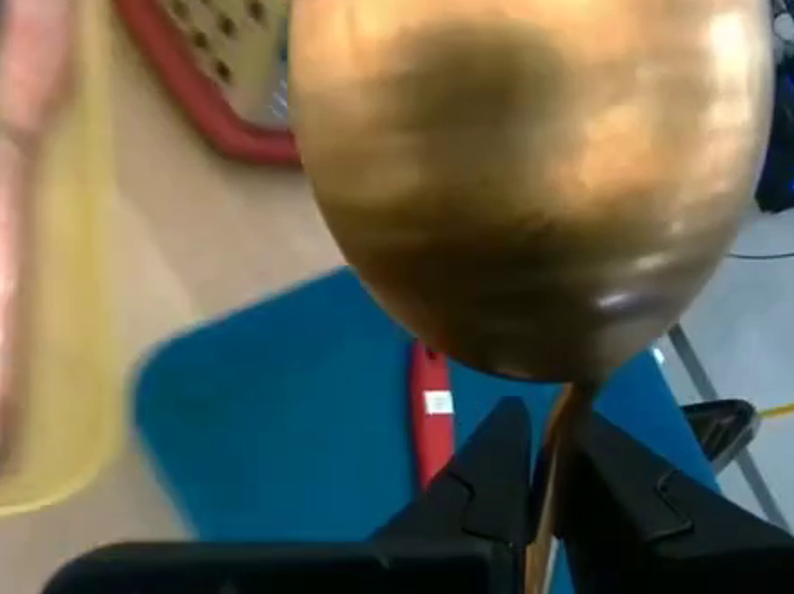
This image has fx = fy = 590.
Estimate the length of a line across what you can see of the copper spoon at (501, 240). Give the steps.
Real size ≈ 4.8 cm
Edges: (337, 240), (731, 240)
Size in pixels = 731 − 337 = 394 px
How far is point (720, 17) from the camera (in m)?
0.062
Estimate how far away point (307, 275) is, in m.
0.257
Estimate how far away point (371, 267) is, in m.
0.071
